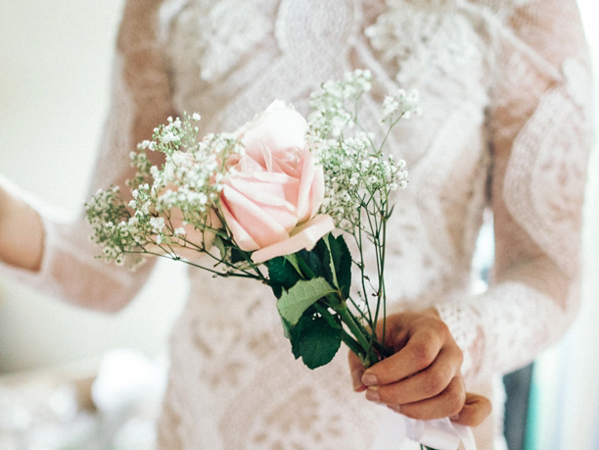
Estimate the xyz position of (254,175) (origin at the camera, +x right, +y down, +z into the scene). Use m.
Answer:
(-0.02, -0.02, 0.28)

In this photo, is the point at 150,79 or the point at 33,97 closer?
the point at 150,79

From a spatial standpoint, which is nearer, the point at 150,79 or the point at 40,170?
the point at 150,79

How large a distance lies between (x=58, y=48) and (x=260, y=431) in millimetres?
669

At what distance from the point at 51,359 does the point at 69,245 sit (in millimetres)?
644

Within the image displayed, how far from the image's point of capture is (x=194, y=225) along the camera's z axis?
30cm

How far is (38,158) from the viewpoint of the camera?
89cm

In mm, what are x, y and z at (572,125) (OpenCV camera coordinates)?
(193, -71, 428)

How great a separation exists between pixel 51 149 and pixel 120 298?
415 mm

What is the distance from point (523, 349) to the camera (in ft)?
1.41

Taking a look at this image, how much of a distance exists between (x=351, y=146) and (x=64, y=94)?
701 millimetres

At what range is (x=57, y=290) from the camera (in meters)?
0.55

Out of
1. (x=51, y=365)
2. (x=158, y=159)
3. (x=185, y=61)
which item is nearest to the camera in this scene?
(x=158, y=159)

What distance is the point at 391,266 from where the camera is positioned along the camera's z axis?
1.56 feet

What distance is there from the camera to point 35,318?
41.1 inches

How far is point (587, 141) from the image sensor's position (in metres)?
0.44

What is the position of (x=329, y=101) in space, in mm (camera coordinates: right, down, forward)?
(17, -70, 340)

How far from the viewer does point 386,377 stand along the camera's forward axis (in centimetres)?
34

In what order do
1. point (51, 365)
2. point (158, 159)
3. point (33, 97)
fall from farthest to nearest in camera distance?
point (51, 365) → point (33, 97) → point (158, 159)

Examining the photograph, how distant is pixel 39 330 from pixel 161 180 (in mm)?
892

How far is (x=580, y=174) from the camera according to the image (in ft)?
1.45

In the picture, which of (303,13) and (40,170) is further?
(40,170)

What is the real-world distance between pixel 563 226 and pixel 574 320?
7 cm
